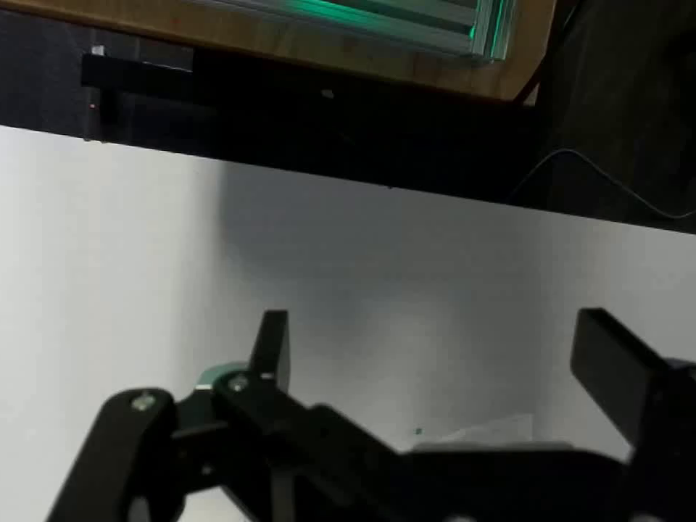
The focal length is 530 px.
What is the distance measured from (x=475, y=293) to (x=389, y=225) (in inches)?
3.67

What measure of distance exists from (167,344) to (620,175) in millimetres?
1356

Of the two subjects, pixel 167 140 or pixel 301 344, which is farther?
pixel 167 140

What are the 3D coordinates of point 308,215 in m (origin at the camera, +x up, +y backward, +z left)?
(0.034, -0.402, 0.030)

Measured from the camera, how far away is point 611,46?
1353mm

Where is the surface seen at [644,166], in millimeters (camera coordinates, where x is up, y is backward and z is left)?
(249, -1420, -778)

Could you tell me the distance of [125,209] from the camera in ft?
1.211

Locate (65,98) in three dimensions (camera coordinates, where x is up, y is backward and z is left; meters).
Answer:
(0.336, -1.089, 0.583)

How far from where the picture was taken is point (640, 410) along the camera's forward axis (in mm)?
128

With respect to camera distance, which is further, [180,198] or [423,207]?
[423,207]

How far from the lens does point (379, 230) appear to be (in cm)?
41.5

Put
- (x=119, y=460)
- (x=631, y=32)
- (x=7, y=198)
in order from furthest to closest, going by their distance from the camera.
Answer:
(x=631, y=32) → (x=7, y=198) → (x=119, y=460)

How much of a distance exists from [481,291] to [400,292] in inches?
2.72

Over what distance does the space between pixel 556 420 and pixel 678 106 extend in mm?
1283

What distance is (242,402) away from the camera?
0.110 metres

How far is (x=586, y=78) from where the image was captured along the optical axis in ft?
4.424

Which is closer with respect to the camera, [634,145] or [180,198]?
[180,198]

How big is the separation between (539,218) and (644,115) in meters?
1.183

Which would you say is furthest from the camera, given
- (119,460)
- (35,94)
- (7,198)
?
(35,94)

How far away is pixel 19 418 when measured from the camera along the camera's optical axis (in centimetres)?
37.2

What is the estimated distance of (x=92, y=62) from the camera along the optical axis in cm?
81.9

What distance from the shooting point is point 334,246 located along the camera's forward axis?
0.409 metres

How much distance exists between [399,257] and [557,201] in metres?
1.091
